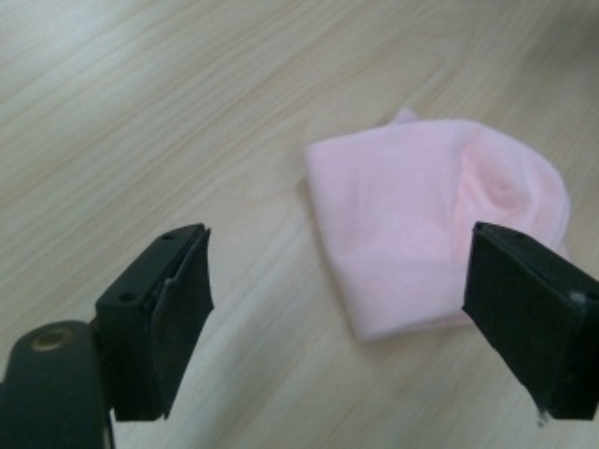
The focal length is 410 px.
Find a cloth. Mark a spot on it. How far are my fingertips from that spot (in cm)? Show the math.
Where the fingertips would meet: at (335, 231), depth ≈ 11.2 cm
Cloth: at (414, 178), depth ≈ 16.9 cm
Ahead = object depth - fingertip depth = 16.9 - 11.2 = 5.7 cm
Right of the fingertips ≈ 3.8 cm
Down from the fingertips ≈ -2.1 cm
Total distance = √(ahead² + right² + down²) = √(5.7² + 3.8² + (-2.1)²) = 7.2 cm
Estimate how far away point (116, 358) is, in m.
0.069
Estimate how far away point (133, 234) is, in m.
0.167
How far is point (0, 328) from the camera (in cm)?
14.8
